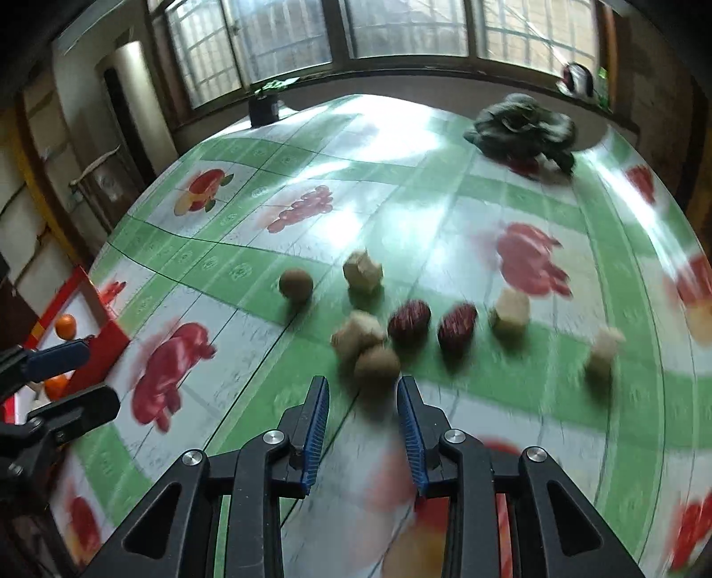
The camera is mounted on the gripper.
Distance of the point at <160, 405> from the lens? A rough figure will do. -> Looks like 0.14 metres.
In terms of depth, which comes first from the camera: the point at <590, 343> or the point at <515, 239>? -> The point at <590, 343> is closer.
depth of the point at <521, 407>
A rough figure will do. -> About 0.12 metres from the camera.
Between the point at <380, 174> and the point at <528, 444>, what's closest to the camera? -> The point at <528, 444> is nearer the lens.
What's the depth of the point at <510, 273> in this frame? A rough figure will do. -> Maybe 0.17 metres.
Now find how far the point at <510, 273> is from the point at <515, 239>. A rough figure will do. -> approx 0.04 metres
